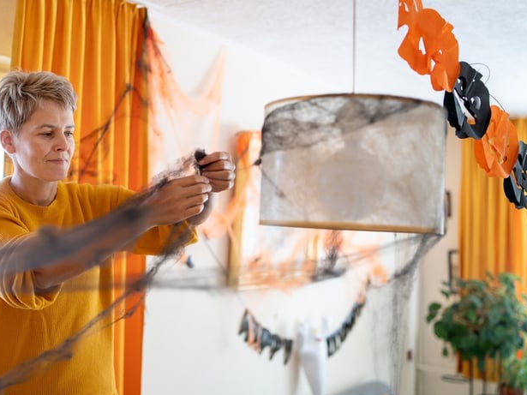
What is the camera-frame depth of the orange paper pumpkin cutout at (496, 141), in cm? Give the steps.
Edges: (496, 105), (496, 177)
Actual span across the view ≈ 17.1 cm
Span in the image = 177 - 105 = 72 px
Focal length ≈ 580 px
Depth = focal length × actual span / span in the image = 580 × 17.1 / 72 = 137.8 cm
